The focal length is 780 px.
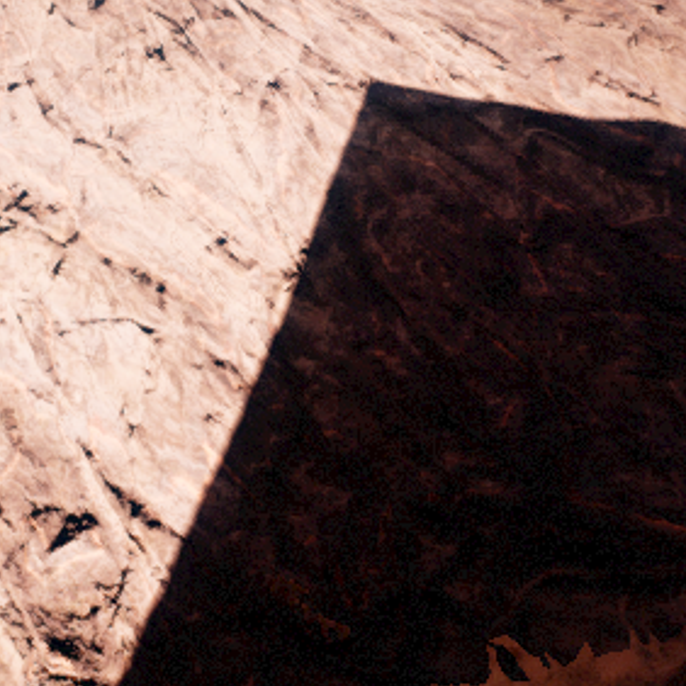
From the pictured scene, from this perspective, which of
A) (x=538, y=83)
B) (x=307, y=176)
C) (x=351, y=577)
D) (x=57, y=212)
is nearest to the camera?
(x=351, y=577)

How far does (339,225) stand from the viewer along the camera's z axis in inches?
202

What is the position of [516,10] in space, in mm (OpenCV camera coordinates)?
(1561, -3018, 6873)

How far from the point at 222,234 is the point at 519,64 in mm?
3083

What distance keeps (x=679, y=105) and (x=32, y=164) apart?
511 centimetres

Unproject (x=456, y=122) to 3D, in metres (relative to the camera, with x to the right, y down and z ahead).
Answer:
(0.85, -1.70, 5.88)

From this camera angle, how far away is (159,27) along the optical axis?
5.64 meters

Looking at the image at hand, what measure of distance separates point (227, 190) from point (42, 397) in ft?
6.19

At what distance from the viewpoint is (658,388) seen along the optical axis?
15.3 feet

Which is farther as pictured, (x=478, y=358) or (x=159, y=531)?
(x=478, y=358)

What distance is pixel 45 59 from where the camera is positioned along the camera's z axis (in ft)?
17.5

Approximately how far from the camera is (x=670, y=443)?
14.2 feet

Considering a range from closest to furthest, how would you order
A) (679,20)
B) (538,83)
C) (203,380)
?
(203,380), (538,83), (679,20)

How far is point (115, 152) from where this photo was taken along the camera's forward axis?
5108mm

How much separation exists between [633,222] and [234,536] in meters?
3.54

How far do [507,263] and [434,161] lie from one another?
957 millimetres

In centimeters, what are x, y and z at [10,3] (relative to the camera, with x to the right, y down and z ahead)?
(-261, -265, 551)

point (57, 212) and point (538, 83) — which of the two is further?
point (538, 83)

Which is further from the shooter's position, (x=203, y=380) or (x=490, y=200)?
(x=490, y=200)

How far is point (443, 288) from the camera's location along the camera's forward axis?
4990 millimetres

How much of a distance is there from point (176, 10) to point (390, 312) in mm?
3032

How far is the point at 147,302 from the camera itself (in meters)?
4.64

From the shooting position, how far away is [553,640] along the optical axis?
3.59m
